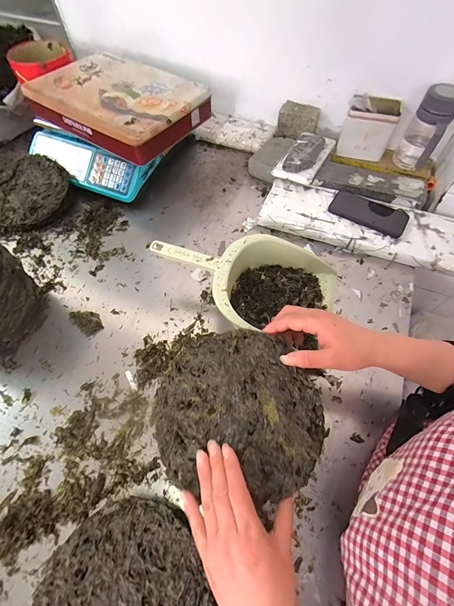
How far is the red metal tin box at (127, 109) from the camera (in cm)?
68.3
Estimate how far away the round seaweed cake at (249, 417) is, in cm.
33.0
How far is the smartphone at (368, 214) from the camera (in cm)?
62.6
